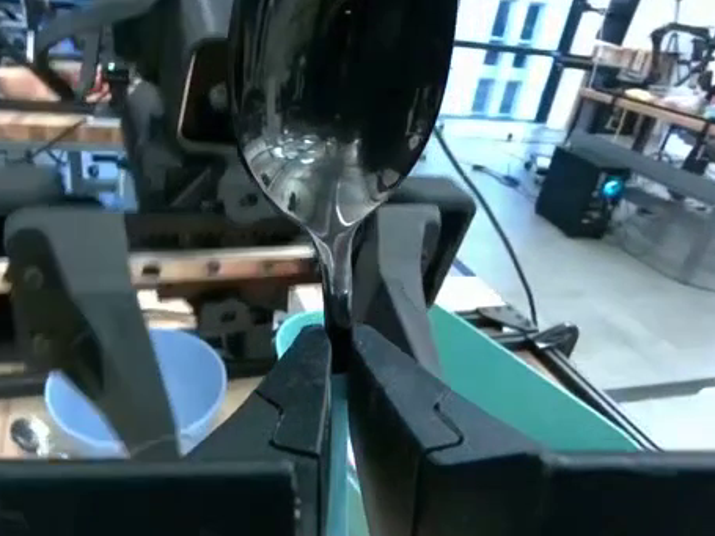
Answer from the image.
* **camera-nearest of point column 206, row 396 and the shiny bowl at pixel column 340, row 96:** shiny bowl at pixel column 340, row 96
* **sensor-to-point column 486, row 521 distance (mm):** 46
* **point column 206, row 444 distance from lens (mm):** 60
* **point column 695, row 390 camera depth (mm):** 2202
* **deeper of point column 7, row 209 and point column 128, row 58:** point column 128, row 58
